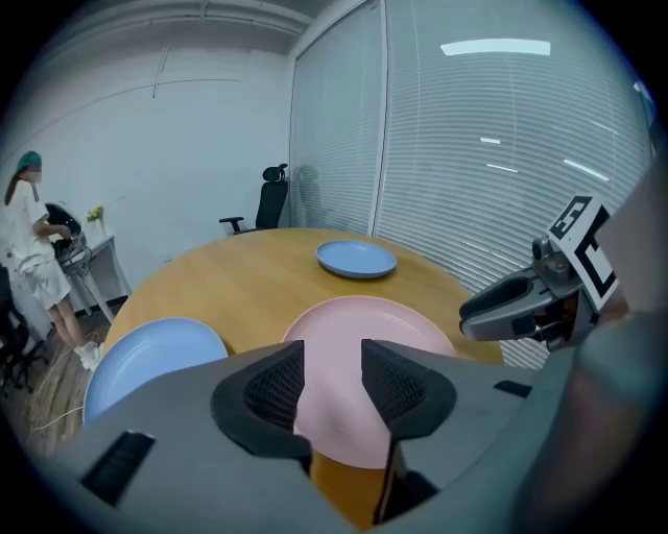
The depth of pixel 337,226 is 1.127 m.
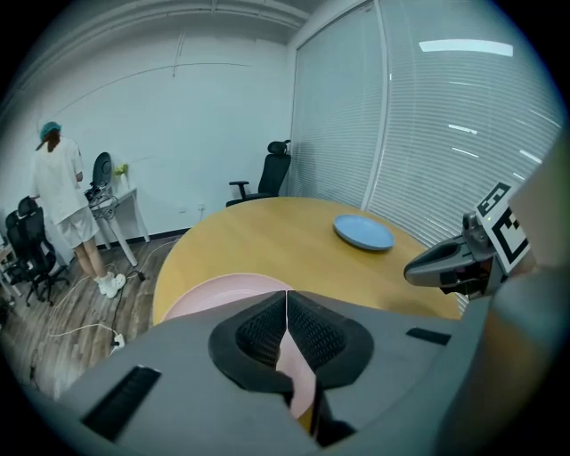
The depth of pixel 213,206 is 1.733 m.
